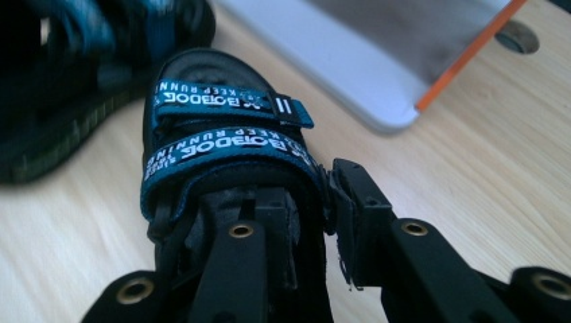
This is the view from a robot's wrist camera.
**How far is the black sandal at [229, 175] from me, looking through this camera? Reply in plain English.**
The distance from the camera to the black sandal at [229, 175] is 91 mm.

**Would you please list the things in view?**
Two pieces of dark footwear, a white and orange tray-like object, a wooden surface and a black gripper.

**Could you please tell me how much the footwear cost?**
Sorry, the photo can't tell me that.

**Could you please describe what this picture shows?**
A black gripper reaches toward a dark sandal with blue, white-lettered straps on a light wooden surface, with another dark shoe or sandal to the left and a white and orange tray-like object at the top.

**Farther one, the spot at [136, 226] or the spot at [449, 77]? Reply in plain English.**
Between the spot at [136, 226] and the spot at [449, 77], the object deeper in the scene is the spot at [449, 77].

